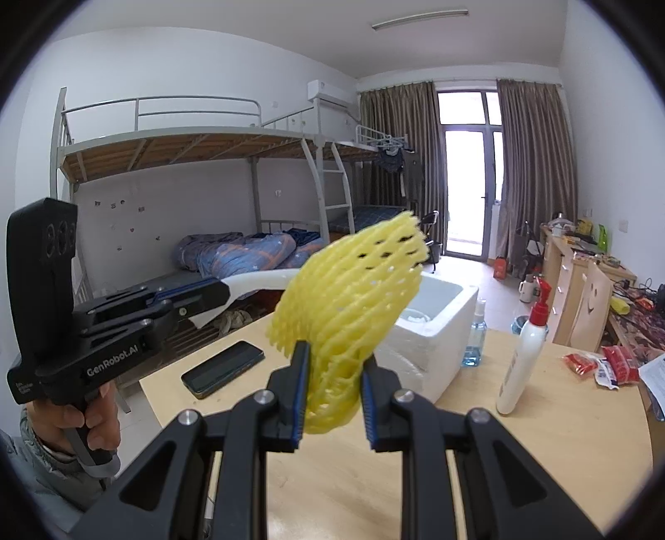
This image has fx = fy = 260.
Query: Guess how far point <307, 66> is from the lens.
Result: Maybe 2.64 m.
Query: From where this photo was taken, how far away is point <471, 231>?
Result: Depth: 3.34 m.
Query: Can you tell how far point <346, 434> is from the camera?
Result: It's about 0.30 m away.
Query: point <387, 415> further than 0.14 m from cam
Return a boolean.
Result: False
